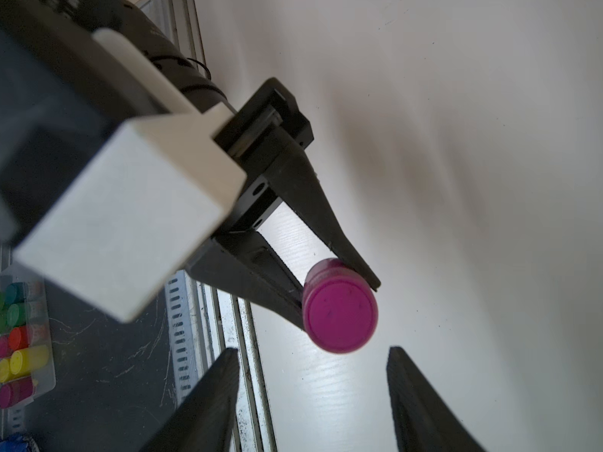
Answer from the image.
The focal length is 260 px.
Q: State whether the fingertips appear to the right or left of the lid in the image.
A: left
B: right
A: A
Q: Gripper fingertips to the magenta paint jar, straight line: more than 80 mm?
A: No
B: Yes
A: A
